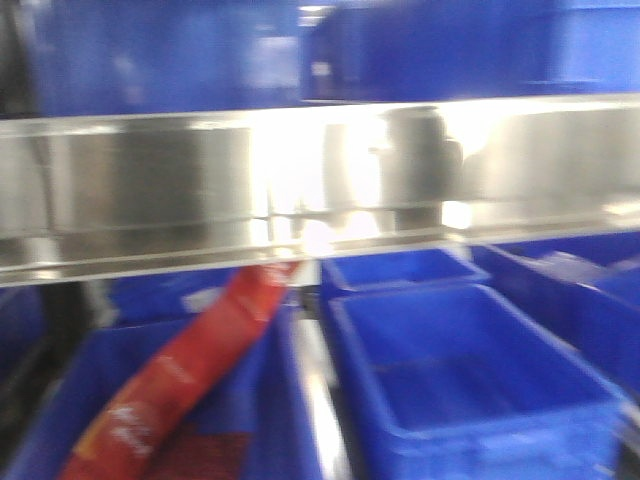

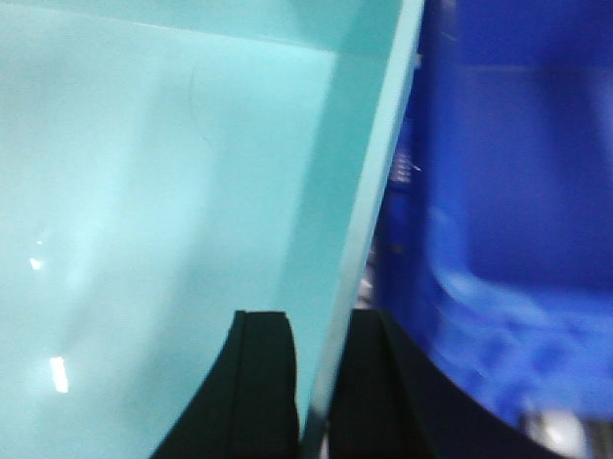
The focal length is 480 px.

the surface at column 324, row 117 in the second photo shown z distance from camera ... 21.7 centimetres
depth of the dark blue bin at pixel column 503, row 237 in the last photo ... 46.7 centimetres
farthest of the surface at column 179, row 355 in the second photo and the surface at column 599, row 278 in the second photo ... the surface at column 599, row 278 in the second photo
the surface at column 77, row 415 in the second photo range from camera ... 21.4 centimetres
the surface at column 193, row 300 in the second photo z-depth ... 21.3 centimetres
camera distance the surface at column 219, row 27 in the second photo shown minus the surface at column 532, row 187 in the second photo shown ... -26.0 centimetres
